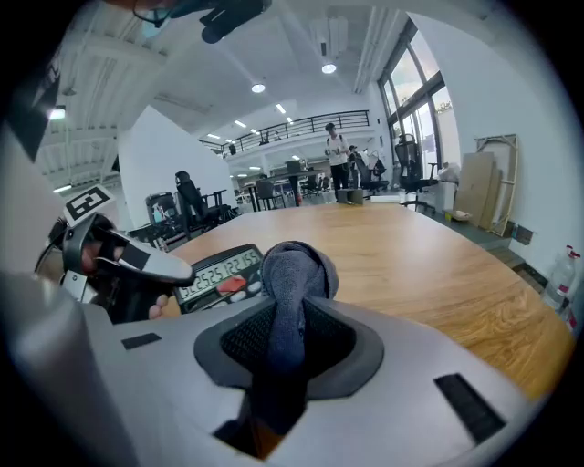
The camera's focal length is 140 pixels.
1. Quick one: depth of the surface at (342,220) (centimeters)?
The surface at (342,220) sits about 49.1 centimeters away.
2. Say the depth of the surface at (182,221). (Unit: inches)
The depth is 49.5 inches.
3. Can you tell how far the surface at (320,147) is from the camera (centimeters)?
Roughly 541.8 centimeters from the viewpoint.
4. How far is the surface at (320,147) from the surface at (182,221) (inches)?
Estimated: 235.2 inches.
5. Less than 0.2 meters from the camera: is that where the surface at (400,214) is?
No.
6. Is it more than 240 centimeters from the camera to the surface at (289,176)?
No.
